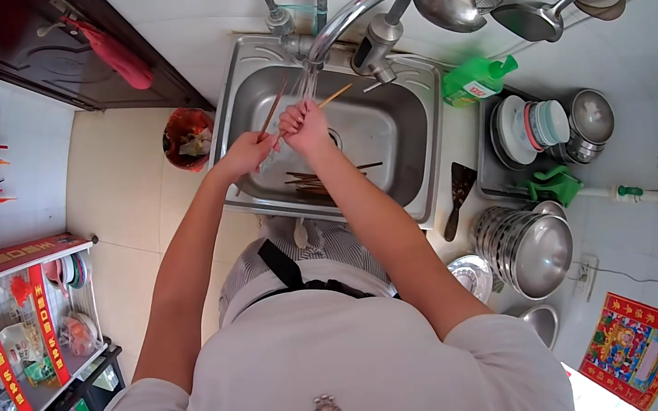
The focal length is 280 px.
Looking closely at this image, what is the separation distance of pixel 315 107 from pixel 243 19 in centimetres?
28.0

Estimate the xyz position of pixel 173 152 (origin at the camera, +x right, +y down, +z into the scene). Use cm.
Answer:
(-67.8, -22.6, 108.0)

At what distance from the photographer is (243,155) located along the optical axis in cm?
41.0

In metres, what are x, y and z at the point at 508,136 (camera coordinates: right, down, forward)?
(0.482, -0.178, 0.627)

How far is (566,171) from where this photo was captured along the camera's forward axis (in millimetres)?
686

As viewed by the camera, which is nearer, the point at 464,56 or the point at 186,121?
the point at 464,56

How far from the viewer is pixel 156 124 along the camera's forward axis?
1242 millimetres

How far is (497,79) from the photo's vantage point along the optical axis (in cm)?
48.8

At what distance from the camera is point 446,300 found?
270mm

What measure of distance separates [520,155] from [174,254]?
82.7 centimetres

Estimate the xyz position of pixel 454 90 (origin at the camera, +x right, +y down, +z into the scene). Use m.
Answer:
(0.316, -0.283, 0.613)

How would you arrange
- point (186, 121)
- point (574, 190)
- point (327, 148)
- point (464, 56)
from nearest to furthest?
point (327, 148), point (464, 56), point (574, 190), point (186, 121)

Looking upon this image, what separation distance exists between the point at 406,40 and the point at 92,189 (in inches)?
69.04

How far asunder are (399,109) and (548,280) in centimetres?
56.7

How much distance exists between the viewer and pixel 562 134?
54.2 cm

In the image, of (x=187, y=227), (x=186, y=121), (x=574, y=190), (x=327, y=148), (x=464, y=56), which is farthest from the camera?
(x=186, y=121)

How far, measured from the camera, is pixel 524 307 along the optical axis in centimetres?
67.8

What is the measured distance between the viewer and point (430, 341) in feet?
0.693

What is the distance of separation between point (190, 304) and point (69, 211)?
175.1 cm

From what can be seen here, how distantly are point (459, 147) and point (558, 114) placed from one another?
31.3 cm

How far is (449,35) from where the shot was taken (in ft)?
1.523

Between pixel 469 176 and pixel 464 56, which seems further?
pixel 469 176
